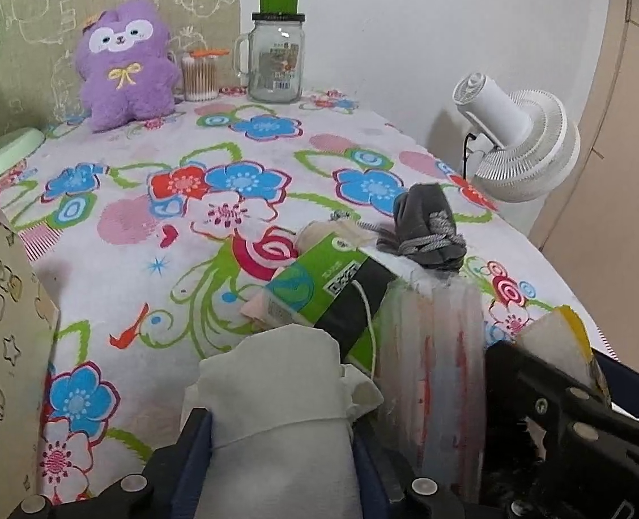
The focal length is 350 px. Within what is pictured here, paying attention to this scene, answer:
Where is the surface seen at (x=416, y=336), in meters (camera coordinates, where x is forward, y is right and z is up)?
(0.120, 0.035, -0.026)

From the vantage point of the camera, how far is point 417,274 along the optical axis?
0.181 meters

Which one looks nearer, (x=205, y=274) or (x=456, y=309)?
(x=456, y=309)

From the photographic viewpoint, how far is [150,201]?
25.1cm

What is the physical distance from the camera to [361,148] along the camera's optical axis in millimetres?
369

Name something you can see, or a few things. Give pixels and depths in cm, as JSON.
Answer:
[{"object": "white cloth pouch", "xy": [284, 454], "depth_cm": 9.0}, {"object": "flowered counter", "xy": [136, 250], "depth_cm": 20.8}]

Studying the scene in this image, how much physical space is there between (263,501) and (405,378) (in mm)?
63

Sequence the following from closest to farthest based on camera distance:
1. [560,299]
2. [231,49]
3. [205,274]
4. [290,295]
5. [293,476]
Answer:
[293,476], [290,295], [205,274], [560,299], [231,49]

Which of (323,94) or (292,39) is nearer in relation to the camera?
(292,39)

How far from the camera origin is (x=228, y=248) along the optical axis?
8.51 inches

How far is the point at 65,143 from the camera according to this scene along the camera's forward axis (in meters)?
0.363

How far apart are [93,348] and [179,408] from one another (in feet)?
0.204

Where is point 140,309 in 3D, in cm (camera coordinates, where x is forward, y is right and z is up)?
(17.3, -9.8, -2.5)

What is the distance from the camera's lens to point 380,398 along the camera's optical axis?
0.357 feet

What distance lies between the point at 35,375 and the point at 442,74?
33.61 inches

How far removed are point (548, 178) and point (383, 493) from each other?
69.4cm

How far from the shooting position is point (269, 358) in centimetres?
11.1

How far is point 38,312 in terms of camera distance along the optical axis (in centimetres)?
13.3
